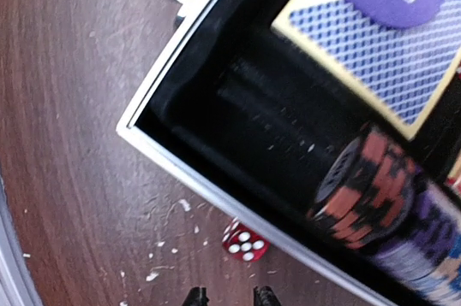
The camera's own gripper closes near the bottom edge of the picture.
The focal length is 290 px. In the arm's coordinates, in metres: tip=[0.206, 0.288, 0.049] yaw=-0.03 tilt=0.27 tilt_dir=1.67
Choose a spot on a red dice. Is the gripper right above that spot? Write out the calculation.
Red dice: at (246, 246)
Going straight down, the gripper lands at: (233, 266)
Gap right in the picture ≈ 0.005 m
Gap up in the picture ≈ 0.010 m
Picture right, in the arm's axes = (cos(yaw), sin(yaw)) = (cos(-0.03), sin(-0.03)) = (1.000, -0.030)
Picture up, in the arm's axes = (-sin(yaw), cos(yaw)) = (0.030, 1.000)
Move = gap right * picture right + gap up * picture up = 0.005 * (1.000, -0.030) + 0.010 * (0.030, 1.000) = (0.005, 0.010) m
Target = tip + move = (0.206, 0.288) + (0.005, 0.010) = (0.211, 0.298) m
Distance to move = sqrt(0.005^2 + 0.010^2) = 0.011 m
Lined up (within 0.02 m)? 0.011 < 0.02, so yes
